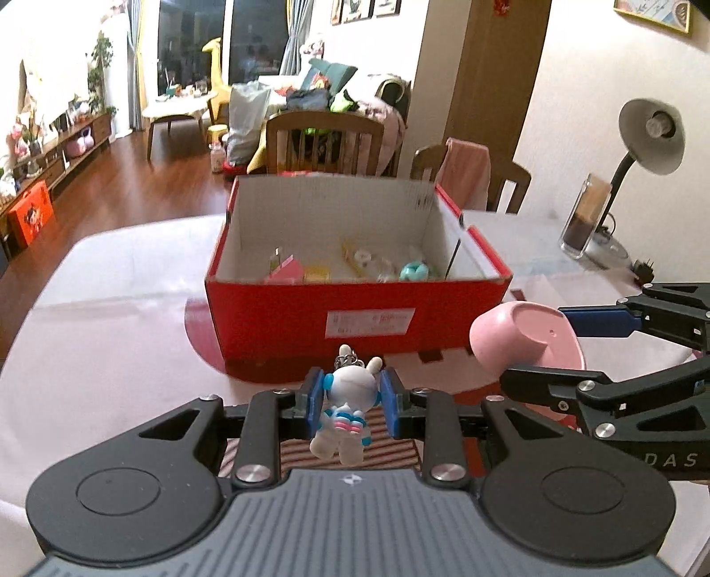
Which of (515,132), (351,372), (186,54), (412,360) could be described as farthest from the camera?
(186,54)

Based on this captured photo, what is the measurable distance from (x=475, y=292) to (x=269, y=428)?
255 mm

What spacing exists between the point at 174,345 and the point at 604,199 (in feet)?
2.451

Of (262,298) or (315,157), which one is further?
(315,157)

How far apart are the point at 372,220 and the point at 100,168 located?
11.305ft

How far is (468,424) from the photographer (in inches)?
3.69

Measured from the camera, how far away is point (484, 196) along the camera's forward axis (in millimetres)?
1028

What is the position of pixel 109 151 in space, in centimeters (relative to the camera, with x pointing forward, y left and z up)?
(286.5, 284.3, 170.7)

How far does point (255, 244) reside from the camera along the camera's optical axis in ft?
1.479

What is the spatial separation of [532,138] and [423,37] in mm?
1109

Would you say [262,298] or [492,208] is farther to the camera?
[492,208]

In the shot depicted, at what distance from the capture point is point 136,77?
9.724ft

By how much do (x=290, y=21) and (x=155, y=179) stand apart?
2905 millimetres

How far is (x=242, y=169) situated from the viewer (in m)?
2.278

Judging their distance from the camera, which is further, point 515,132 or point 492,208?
point 515,132

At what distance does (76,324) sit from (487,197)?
1.165 m

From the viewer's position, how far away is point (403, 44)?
171.1 centimetres

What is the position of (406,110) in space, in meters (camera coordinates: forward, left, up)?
(1.845, -0.347, 1.169)

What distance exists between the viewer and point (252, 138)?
2118 millimetres

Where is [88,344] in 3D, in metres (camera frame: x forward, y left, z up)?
(0.292, 0.304, -0.056)

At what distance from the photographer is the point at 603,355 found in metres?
0.374

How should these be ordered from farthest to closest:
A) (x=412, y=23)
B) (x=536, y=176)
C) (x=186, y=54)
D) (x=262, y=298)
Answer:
(x=186, y=54)
(x=412, y=23)
(x=536, y=176)
(x=262, y=298)

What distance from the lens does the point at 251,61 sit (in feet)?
11.562
